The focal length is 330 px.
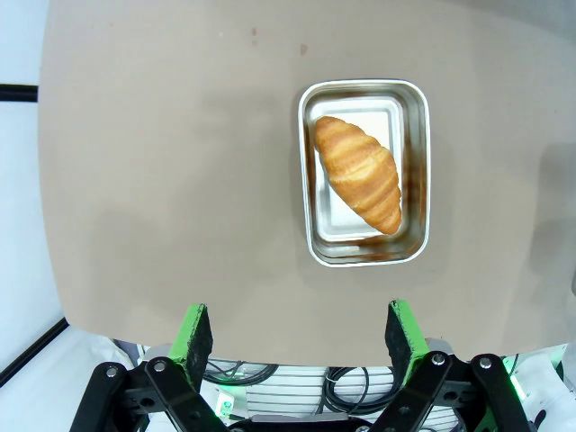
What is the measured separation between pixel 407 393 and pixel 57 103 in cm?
48.6

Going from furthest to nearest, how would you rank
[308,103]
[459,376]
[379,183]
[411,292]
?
[411,292]
[308,103]
[379,183]
[459,376]

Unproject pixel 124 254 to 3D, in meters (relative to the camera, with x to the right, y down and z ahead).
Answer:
(-0.219, 0.045, 0.400)

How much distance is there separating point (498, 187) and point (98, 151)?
51.0 cm

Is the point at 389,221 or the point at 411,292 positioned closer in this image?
the point at 389,221

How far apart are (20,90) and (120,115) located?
3.034 ft

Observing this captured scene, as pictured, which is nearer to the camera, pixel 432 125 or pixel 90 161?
pixel 432 125

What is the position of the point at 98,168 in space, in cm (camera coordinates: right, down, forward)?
(-24.4, -6.7, 36.9)

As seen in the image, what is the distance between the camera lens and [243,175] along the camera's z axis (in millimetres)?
364

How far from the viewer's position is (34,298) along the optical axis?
3.436ft

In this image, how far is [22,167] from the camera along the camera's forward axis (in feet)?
2.98

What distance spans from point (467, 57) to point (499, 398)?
37.7cm

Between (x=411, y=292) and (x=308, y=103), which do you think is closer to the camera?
(x=308, y=103)

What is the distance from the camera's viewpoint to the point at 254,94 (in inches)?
13.35

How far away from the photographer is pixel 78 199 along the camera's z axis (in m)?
0.38

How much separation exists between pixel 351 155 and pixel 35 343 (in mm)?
1466

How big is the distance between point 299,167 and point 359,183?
0.08 metres

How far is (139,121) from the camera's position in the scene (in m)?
0.35

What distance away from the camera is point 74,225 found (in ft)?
1.29

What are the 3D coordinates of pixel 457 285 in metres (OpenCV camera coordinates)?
(0.227, 0.087, 0.391)

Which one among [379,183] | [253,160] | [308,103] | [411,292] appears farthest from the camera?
[411,292]

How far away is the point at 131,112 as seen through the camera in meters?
0.35

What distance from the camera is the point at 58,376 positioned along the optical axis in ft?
3.63
